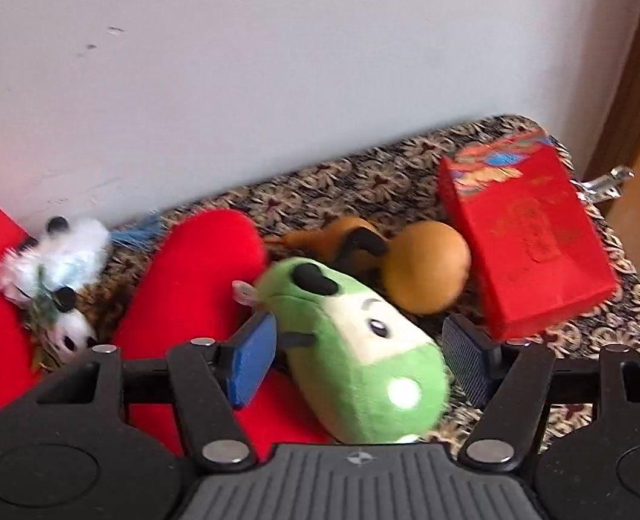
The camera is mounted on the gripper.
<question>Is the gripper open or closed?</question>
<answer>It is open.</answer>
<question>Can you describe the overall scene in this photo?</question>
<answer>Several soft toys, a gourd-shaped brown object, and a red box rest on a dark patterned fabric surface against a pale wall. There are also bright red plush shapes and small black-and-white panda figures on the left. A black gripper reaches in from the bottom of the view.</answer>
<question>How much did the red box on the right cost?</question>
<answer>The photo doesn't show its price, so I can't tell.</answer>
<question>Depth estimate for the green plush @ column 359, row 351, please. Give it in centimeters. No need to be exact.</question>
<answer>I'd say 22 cm.</answer>
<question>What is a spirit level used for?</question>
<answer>It is used to check whether a surface is perfectly horizontal or vertical.</answer>
